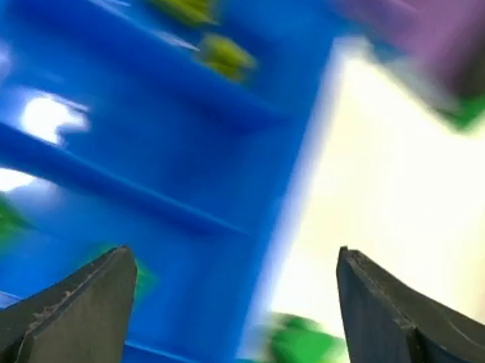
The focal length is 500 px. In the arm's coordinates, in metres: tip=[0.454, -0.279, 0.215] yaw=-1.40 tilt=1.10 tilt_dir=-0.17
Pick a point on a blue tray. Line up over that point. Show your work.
Blue tray: at (69, 100)
Where the gripper would land: (74, 263)
Gap right in the picture: about -0.008 m
Gap up in the picture: about 0.102 m
Picture right, in the arm's axes = (cos(yaw), sin(yaw)) = (cos(-1.40), sin(-1.40)) = (0.170, -0.985)
Picture up, in the arm's axes = (-sin(yaw), cos(yaw)) = (0.985, 0.170)
Move = gap right * picture right + gap up * picture up = -0.008 * (0.170, -0.985) + 0.102 * (0.985, 0.170) = (0.099, 0.025) m
New position = tip + move = (0.454, -0.279) + (0.099, 0.025) = (0.553, -0.254) m
Length of the move = sqrt(0.099^2 + 0.025^2) = 0.102 m
Already lined up (within 0.02 m)? 0.102 >= 0.02, so no
